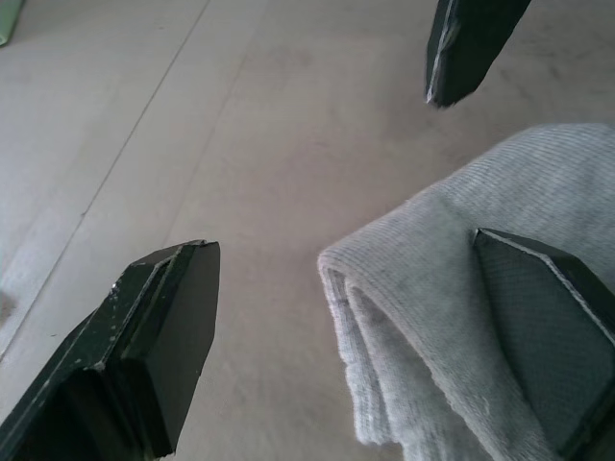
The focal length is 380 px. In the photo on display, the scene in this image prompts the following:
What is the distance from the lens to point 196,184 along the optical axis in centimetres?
13.8

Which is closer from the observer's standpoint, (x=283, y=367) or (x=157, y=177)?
(x=283, y=367)

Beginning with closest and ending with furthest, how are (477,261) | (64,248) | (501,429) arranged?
(501,429), (477,261), (64,248)

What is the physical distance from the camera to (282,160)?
0.447ft

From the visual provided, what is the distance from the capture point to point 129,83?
176 mm

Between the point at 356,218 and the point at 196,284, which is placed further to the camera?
the point at 356,218

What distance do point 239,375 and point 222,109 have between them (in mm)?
105

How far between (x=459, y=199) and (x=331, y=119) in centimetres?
5.9

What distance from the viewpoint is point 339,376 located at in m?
0.100

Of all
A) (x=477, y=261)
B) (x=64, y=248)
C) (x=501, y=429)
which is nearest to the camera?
(x=501, y=429)

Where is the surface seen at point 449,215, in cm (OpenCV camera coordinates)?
(3.9, -0.4, 10.4)

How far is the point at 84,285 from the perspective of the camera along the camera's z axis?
126 mm

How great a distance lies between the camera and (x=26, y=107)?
180mm

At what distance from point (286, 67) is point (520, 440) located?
150 millimetres

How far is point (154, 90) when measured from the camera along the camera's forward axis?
0.170 m

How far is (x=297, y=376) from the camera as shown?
10.1cm

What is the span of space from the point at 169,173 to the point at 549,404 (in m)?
0.133

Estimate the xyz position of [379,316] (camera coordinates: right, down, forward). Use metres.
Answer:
(0.017, 0.021, 0.091)

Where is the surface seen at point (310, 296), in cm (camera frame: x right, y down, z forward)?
(0.1, 2.0, 11.1)

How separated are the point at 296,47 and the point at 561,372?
0.507 feet

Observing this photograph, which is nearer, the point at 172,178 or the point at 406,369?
the point at 406,369

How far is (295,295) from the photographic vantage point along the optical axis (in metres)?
0.112
